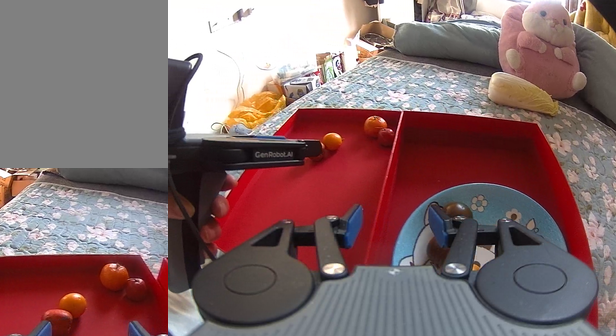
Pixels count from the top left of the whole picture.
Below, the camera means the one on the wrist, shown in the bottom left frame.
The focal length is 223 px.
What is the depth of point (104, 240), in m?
0.434
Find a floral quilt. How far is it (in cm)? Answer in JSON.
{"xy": [75, 221], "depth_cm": 49.0}
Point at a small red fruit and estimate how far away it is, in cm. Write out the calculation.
Position in the image: (136, 289)
Edges: (134, 301), (137, 278)
Span in pixels = sqrt((137 - 134)**2 + (301 - 278)**2) = 23 px
Real span ~ 3.2 cm
Depth = focal length * real span / span in pixels = 223 * 3.2 / 23 = 31.0 cm
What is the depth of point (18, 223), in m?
0.460
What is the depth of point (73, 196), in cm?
61.5
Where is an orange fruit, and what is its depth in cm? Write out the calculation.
Position in the image: (73, 305)
Edges: (63, 296), (85, 311)
Span in pixels = sqrt((85 - 63)**2 + (311 - 296)**2) = 27 px
Real span ~ 3.1 cm
Depth = focal length * real span / span in pixels = 223 * 3.1 / 27 = 25.6 cm
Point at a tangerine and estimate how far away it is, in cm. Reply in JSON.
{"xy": [114, 276], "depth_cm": 30.8}
